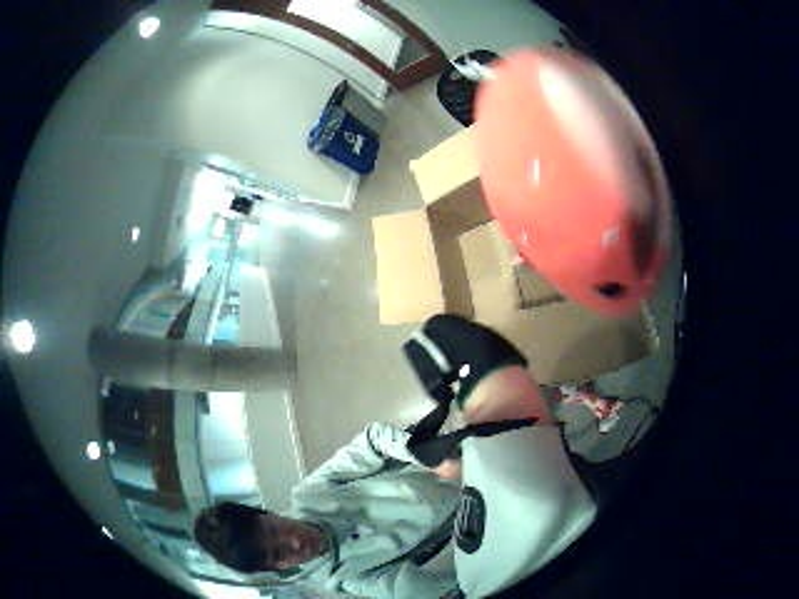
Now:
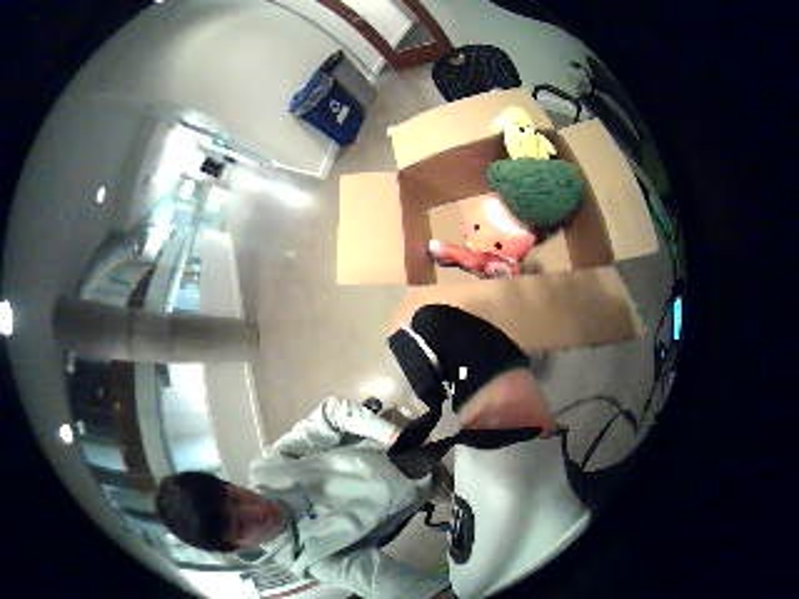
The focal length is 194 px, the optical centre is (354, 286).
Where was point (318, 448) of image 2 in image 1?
[362, 472]
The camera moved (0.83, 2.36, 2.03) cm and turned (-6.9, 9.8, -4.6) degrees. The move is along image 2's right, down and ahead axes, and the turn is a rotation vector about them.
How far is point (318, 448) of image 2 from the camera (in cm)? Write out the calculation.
In image 1: (362, 472)
Lens distortion: too large to triangulate
Estimated depth ≈ 54.2 cm
